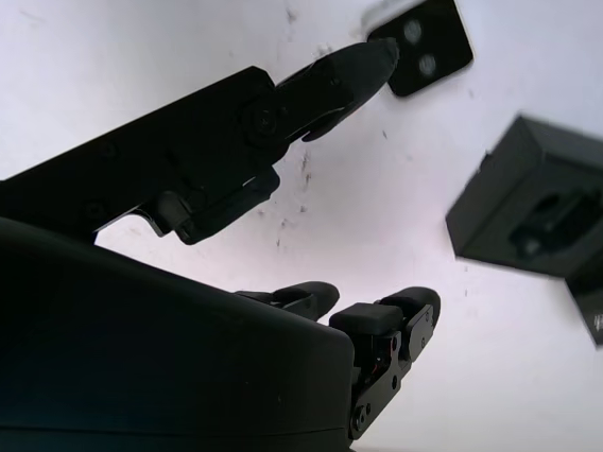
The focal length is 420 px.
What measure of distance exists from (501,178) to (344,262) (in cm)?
14.2

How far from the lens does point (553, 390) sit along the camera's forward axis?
51.2cm

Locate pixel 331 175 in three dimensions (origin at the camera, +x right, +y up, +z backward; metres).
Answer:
(0.020, 0.032, -0.269)

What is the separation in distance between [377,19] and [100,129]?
167mm

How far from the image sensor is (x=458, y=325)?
0.399 meters

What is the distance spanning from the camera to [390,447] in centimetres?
71.5

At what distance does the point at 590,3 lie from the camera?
0.186 m

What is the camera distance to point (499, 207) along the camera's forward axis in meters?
0.230

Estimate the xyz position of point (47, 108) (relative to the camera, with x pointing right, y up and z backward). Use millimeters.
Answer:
(-143, 66, -241)

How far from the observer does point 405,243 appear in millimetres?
314

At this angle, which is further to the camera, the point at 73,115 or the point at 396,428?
the point at 396,428

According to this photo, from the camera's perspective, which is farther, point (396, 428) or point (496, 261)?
point (396, 428)

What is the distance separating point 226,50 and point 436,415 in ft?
1.886

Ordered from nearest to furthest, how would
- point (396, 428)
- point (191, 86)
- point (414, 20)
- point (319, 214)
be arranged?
point (414, 20)
point (191, 86)
point (319, 214)
point (396, 428)

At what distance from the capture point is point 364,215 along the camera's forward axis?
11.60 inches

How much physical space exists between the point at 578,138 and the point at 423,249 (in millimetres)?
130

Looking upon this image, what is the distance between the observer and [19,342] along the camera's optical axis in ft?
0.158

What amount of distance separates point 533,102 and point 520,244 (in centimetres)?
8.4

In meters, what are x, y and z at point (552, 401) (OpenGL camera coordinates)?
(0.336, -0.236, -0.537)

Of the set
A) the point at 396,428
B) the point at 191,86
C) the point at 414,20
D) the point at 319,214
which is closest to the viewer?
the point at 414,20

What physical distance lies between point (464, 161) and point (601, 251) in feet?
0.341

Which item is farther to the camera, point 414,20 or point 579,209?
point 579,209

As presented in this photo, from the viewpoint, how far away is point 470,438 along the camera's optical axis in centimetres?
67.1
